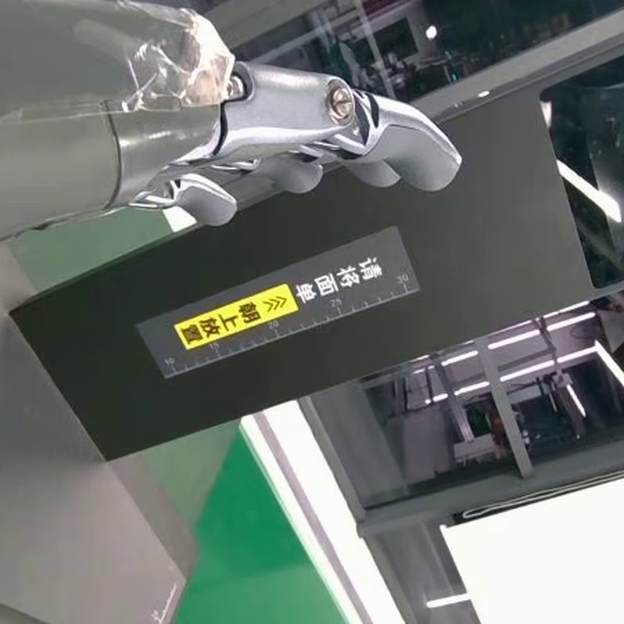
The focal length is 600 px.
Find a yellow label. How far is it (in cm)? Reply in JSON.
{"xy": [261, 308], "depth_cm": 42.5}
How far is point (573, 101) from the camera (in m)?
0.345
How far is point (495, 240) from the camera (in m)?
0.382
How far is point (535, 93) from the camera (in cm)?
34.6
